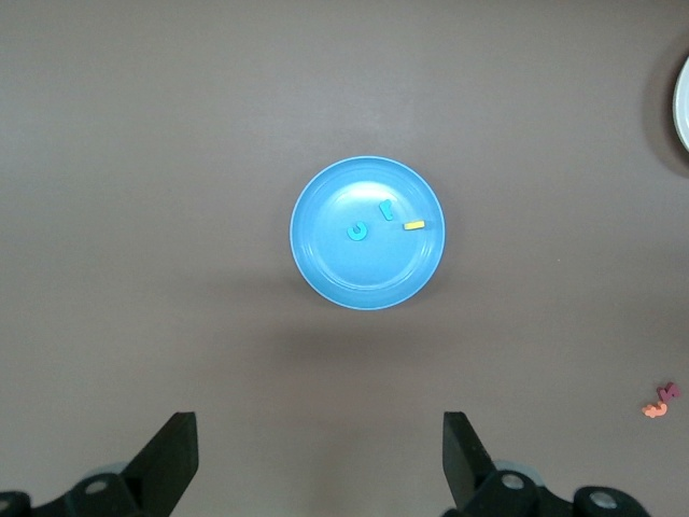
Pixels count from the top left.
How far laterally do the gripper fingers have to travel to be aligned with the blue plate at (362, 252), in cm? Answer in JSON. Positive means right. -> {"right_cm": 2.9}
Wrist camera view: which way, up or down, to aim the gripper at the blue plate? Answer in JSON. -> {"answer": "up"}
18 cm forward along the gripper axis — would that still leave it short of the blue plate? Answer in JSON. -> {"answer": true}
